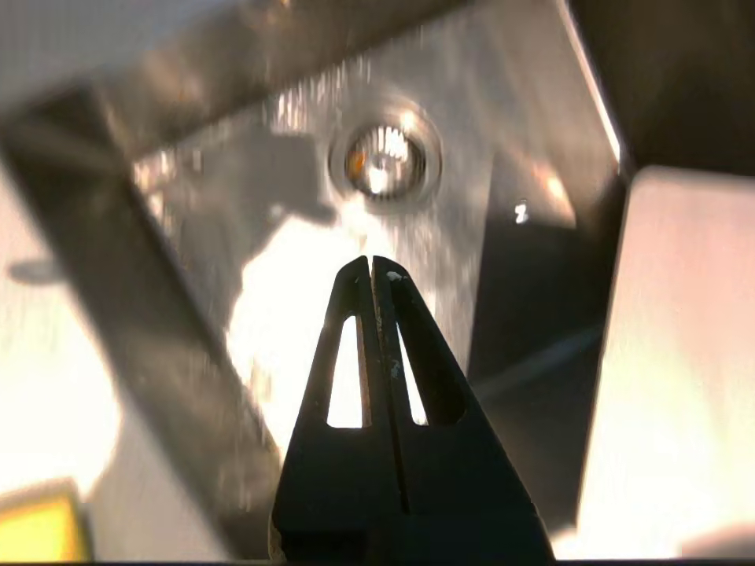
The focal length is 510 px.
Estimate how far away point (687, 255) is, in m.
0.33
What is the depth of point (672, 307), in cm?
33.2
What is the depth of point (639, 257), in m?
0.33
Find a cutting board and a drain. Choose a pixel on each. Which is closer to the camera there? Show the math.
Cutting board: at (714, 353), depth ~ 33.9 cm
Drain: at (387, 152), depth ~ 50.6 cm
Comparison: 33.9 < 50.6
Closer: cutting board
